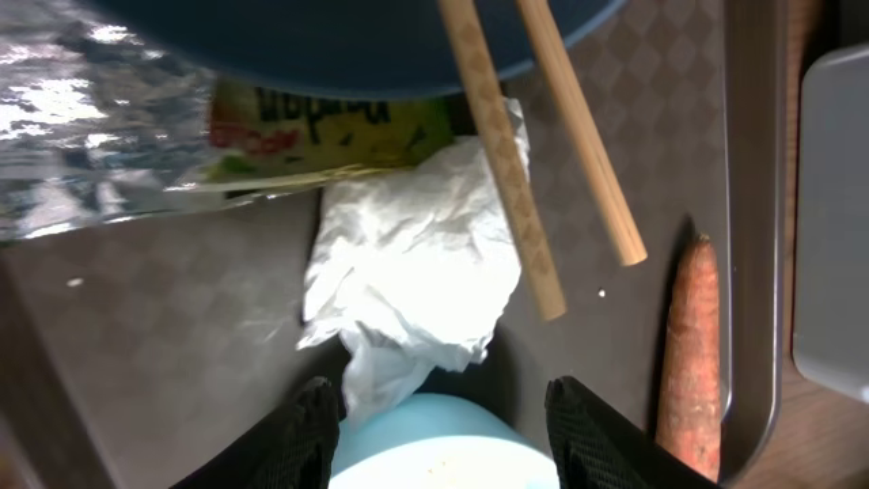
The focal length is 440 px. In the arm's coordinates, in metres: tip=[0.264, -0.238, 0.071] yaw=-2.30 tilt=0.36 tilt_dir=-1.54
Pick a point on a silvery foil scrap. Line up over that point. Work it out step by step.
Silvery foil scrap: pixel (103, 99)
Where the gripper would land: (388, 307)
Error right in the picture ≈ -0.078 m
Error up in the picture ≈ 0.066 m
Picture right, in the arm's axes = (cos(yaw), sin(yaw)) = (cos(-2.30), sin(-2.30)) = (-0.666, -0.746)
Picture up, in the arm's axes = (-sin(yaw), cos(yaw)) = (0.746, -0.666)
Move = error right · picture right + error up · picture up = -0.078 · (-0.666, -0.746) + 0.066 · (0.746, -0.666) = (0.101, 0.014) m
New position = tip + move = (0.264, -0.238) + (0.101, 0.014) = (0.365, -0.224) m
Length of the move = √(0.101² + 0.014²) = 0.102 m
Lined up before moving (within 0.02 m)? 0.102 ≥ 0.02, so no
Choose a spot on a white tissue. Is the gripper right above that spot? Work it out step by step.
White tissue: pixel (412, 277)
Where the gripper would land: (388, 307)
Error right in the picture ≈ 0.006 m
Error up in the picture ≈ 0.012 m
Picture right, in the arm's axes = (cos(yaw), sin(yaw)) = (cos(-2.30), sin(-2.30)) = (-0.666, -0.746)
Picture up, in the arm's axes = (-sin(yaw), cos(yaw)) = (0.746, -0.666)
Move = error right · picture right + error up · picture up = 0.006 · (-0.666, -0.746) + 0.012 · (0.746, -0.666) = (0.005, -0.012) m
New position = tip + move = (0.264, -0.238) + (0.005, -0.012) = (0.269, -0.250) m
Length of the move = √(0.005² + (-0.012)²) = 0.013 m
Lined up (within 0.02 m)? 0.013 < 0.02, so yes
